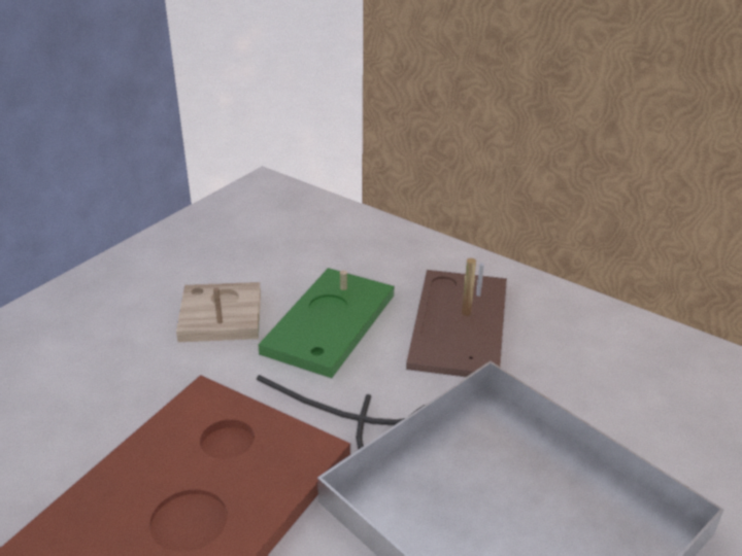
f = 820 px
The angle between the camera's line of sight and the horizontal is 35°.
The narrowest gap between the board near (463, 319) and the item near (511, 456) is 6 millimeters.
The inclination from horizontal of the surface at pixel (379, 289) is 0°.
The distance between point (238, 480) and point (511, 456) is 214 millimeters.
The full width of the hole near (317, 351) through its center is 12 millimeters.
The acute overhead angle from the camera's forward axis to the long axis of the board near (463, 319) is 10°.
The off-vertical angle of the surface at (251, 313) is 89°.
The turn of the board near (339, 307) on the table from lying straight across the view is 65°.
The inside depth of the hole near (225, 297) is 6 millimeters.
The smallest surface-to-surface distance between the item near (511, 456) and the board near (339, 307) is 97 millimeters.
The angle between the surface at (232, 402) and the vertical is 90°.
